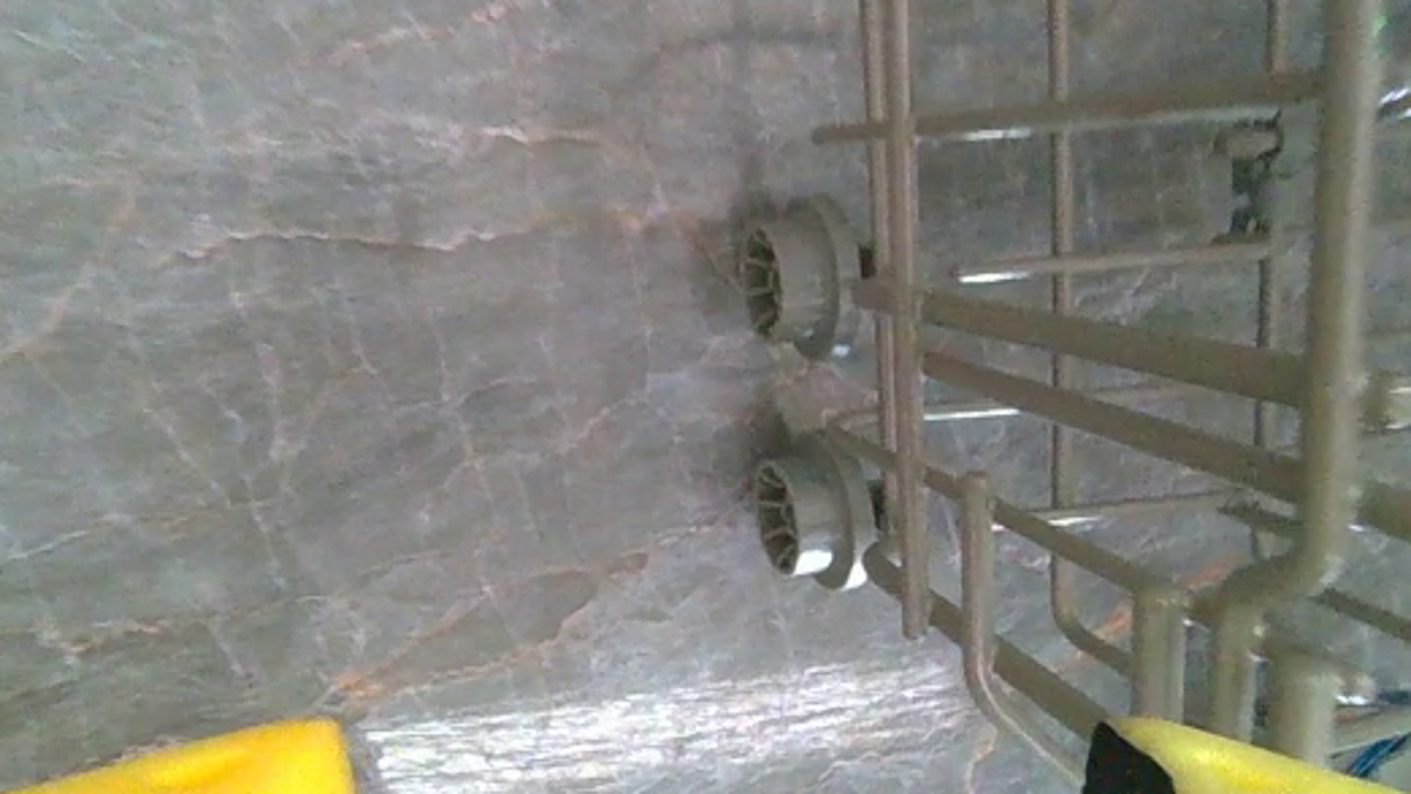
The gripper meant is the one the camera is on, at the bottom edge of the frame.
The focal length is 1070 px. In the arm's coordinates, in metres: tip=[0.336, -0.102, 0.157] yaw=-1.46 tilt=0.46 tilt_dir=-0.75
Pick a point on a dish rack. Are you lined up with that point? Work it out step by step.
Dish rack: at (849, 502)
Going straight down, the gripper lands at: (474, 442)
Offset right in the image ≈ 0.072 m
Offset up in the image ≈ -0.011 m
Image right, in the arm's axes = (cos(yaw), sin(yaw)) = (cos(-1.46), sin(-1.46)) = (0.111, -0.994)
Image up, in the arm's axes = (-sin(yaw), cos(yaw)) = (0.994, 0.111)
Move = offset right · image right + offset up · image up = 0.072 · (0.111, -0.994) + (-0.011) · (0.994, 0.111) = (-0.003, -0.073) m
Goal = tip + move = (0.336, -0.102) + (-0.003, -0.073) = (0.333, -0.175) m
Length of the move = √((-0.003)² + (-0.073)²) = 0.073 m
Lined up (within 0.02 m)? 0.073 ≥ 0.02, so no
